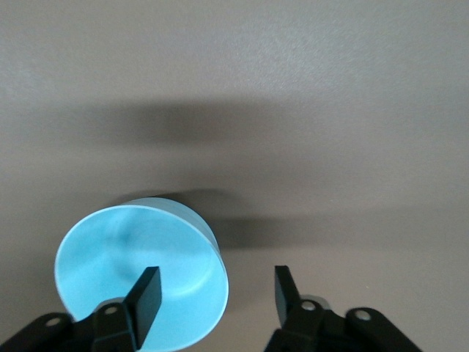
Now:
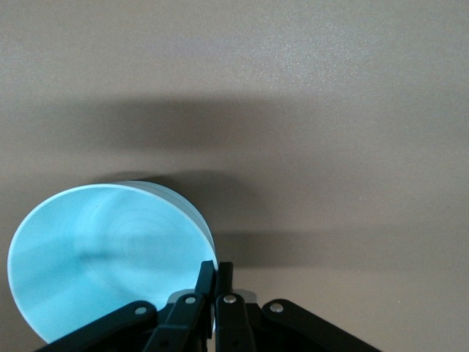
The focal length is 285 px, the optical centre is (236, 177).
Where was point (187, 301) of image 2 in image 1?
on the gripper
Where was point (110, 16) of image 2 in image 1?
[126, 56]
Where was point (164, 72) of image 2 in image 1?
[169, 100]
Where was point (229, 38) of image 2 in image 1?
[222, 72]
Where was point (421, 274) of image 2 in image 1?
[384, 262]
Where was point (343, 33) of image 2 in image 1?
[313, 68]
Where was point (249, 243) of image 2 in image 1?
[241, 237]
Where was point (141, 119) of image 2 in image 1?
[151, 137]
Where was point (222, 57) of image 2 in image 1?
[216, 87]
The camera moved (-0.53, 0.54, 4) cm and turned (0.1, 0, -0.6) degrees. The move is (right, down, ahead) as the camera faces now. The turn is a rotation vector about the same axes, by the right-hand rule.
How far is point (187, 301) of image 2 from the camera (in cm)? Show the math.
Match in image 1: it moves with the camera, so can't triangulate
Estimated depth ~ 11.8 cm
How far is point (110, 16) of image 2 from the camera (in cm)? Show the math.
Match in image 1: (126, 56)
Lens distortion: small
Without the rotation = (126, 56) rotated by (-0.1, 0, 0.6) degrees = (127, 55)
Parallax in y = 55 - 16 = 39 px
Pixels from centre = 55 - 177 = -122 px
Depth = (focal length * move down - pixels from centre * move ahead) / parallax = (285 * 0.54 - (-122) * 4) / 39 = (153.9 - (-488)) / 39 = 641.9 / 39 = 16.5 cm
